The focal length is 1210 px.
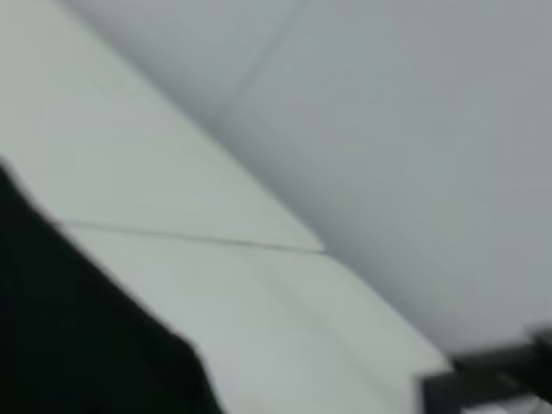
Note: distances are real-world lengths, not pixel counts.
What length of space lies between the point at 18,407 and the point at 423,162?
0.59 meters

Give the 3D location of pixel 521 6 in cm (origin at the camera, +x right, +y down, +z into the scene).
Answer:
(19.0, -15.7, 96.8)

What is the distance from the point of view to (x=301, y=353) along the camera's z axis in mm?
750

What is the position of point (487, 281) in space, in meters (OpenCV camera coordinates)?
(0.167, 0.059, 0.980)

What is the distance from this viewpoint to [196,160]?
38.58 inches

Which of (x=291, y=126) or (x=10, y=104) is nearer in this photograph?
(x=10, y=104)

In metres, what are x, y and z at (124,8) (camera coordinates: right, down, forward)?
(-0.139, -0.182, 1.106)

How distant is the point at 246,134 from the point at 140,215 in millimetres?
309

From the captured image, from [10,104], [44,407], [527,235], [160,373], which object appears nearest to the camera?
[44,407]

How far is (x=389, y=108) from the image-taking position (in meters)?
1.01

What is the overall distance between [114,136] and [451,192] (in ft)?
0.93

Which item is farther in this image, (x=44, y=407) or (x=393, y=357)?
(x=393, y=357)

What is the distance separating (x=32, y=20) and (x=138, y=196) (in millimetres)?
278

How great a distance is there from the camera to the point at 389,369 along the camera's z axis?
2.759 ft

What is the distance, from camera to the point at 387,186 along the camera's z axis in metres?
1.01

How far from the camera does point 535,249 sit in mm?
966

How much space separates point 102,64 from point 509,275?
38.2cm

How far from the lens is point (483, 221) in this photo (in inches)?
38.63

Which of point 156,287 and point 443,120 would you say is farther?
point 443,120

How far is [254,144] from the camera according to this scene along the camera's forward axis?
41.69 inches

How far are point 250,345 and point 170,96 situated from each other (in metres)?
0.44

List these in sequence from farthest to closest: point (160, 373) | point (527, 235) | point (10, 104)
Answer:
point (527, 235), point (10, 104), point (160, 373)

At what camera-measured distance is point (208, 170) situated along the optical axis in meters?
0.97
